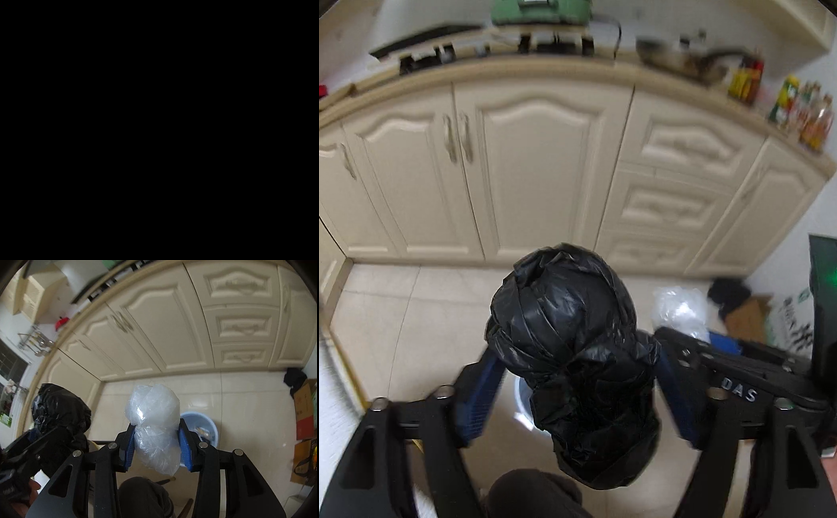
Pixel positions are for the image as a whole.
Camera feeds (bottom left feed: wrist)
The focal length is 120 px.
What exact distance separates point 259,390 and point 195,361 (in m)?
0.508

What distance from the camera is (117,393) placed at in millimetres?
1229

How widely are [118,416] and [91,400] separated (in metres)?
0.429

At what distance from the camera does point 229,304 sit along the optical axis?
348 millimetres

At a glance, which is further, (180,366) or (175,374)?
(175,374)

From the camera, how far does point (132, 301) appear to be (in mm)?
448

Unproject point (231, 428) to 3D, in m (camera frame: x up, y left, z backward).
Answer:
(-0.233, -0.468, -0.621)

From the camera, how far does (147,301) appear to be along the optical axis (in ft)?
1.452

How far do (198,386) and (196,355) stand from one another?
0.827ft

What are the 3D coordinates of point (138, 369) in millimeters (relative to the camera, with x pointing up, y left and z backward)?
(169, 137, -1003)

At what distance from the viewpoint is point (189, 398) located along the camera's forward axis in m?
0.852

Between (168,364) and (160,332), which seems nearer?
(160,332)

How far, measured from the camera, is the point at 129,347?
2.494 ft

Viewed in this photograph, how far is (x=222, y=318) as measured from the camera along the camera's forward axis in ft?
1.406

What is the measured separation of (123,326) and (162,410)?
0.650 meters

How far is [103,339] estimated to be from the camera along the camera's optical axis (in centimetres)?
71.1

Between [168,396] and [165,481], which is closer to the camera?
[168,396]

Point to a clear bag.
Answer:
(156, 424)

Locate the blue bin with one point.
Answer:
(206,427)
